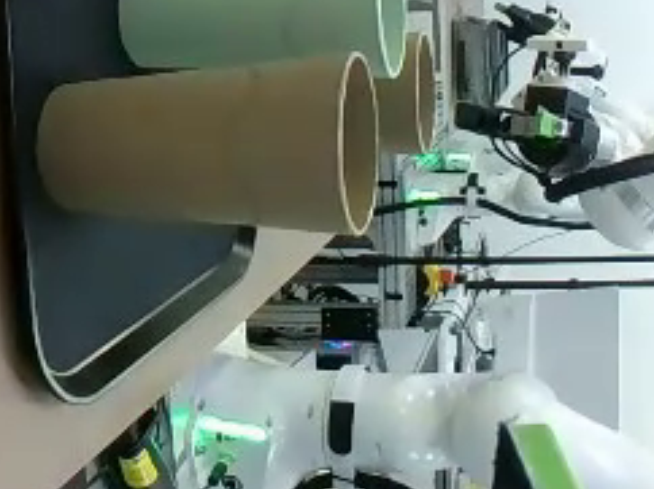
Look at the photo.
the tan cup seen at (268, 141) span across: 7 centimeters
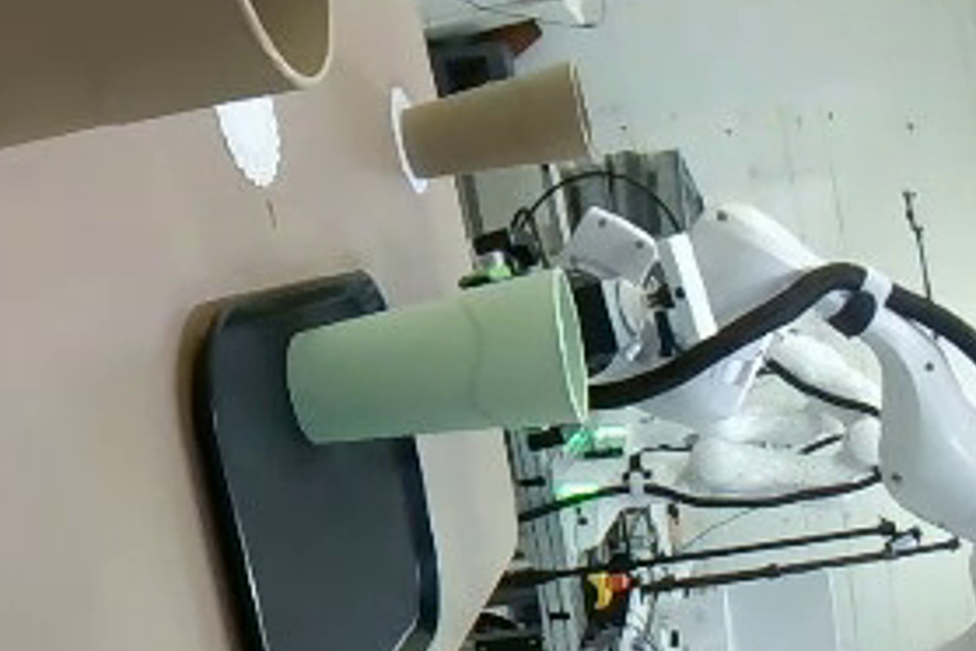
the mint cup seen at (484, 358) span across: 7 centimeters
